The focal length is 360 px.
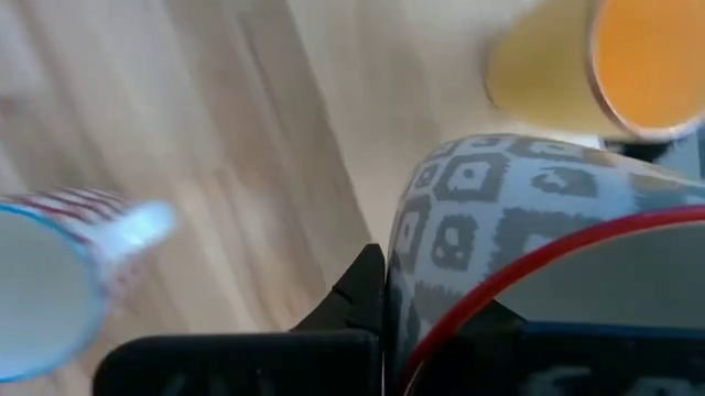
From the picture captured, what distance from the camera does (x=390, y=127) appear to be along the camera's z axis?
0.241 m

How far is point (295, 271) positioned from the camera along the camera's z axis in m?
0.293

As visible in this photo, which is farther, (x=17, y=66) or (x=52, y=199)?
(x=17, y=66)

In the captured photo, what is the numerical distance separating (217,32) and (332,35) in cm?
8.8

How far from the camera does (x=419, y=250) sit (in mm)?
80

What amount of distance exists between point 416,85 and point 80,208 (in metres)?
0.208

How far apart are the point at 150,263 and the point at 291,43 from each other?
0.195 m

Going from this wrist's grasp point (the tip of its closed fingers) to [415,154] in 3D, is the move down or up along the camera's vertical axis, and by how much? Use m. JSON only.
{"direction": "up", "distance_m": 0.049}

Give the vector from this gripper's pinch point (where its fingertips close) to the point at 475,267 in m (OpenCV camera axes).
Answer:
(0.011, -0.006, -0.043)

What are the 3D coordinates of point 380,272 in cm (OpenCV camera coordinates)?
(0.5, 1.7, 8.4)

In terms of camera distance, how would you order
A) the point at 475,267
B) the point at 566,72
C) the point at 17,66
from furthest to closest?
the point at 17,66 > the point at 566,72 > the point at 475,267

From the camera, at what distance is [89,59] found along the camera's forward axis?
0.236m

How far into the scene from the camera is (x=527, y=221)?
6.7cm

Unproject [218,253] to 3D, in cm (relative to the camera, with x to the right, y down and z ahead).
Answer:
(-10.9, 4.3, 27.7)

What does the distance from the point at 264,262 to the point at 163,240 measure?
77mm

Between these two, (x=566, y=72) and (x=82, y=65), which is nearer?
(x=566, y=72)

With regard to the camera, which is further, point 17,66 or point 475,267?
point 17,66

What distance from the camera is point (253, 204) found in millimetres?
276

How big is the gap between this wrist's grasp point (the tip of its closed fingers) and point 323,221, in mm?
185

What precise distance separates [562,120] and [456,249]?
6.09 inches

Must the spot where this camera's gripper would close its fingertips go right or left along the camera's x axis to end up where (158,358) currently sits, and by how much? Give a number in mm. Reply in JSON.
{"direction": "left", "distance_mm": 30}

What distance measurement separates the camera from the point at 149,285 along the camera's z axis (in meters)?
0.270

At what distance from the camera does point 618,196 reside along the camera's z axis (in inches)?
2.57

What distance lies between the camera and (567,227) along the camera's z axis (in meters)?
0.063

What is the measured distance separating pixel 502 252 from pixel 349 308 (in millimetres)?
30

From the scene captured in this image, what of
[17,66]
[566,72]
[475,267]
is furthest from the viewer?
[17,66]

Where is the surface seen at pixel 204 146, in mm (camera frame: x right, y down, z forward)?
(-114, -38, 261)
